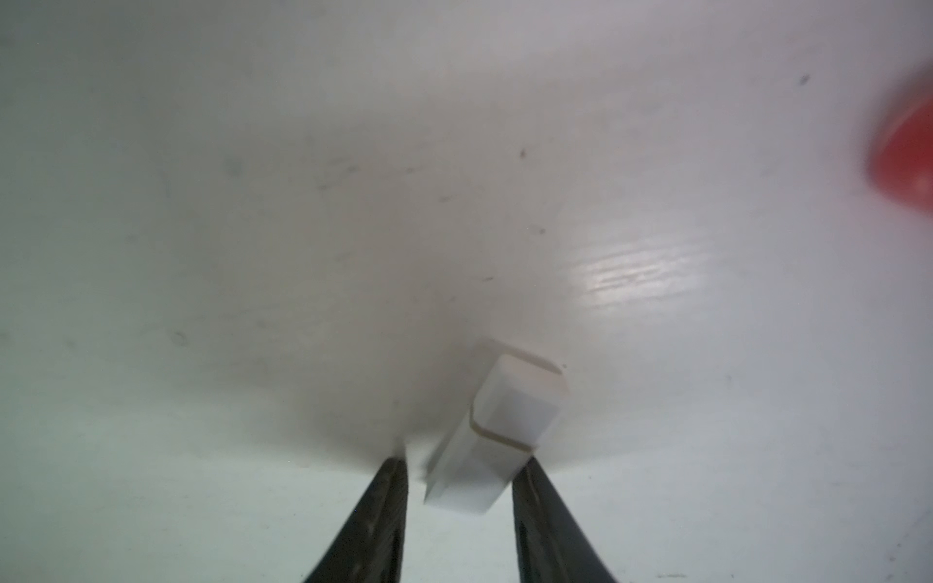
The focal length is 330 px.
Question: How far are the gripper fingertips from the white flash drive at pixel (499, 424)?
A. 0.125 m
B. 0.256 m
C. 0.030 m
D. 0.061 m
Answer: C.

